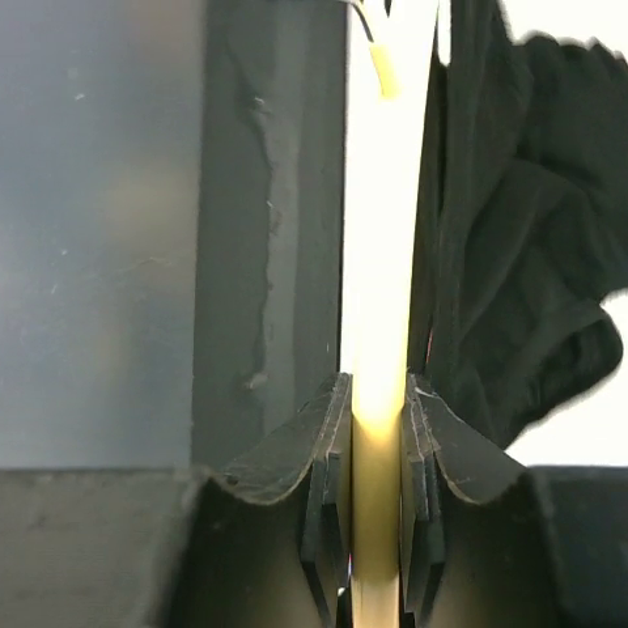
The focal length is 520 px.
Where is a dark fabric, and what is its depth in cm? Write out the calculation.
Position in the image: (561, 195)
Opposite edges: (550, 411), (580, 46)
Apparent size = sqrt((580 - 550)**2 + (411 - 46)**2) = 366 px
Actual size ~ 25.5 cm
Depth = focal length * actual size / apparent size = 520 * 25.5 / 366 = 36.2 cm
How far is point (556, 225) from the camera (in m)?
0.337
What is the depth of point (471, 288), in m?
0.347
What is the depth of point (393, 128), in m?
0.111
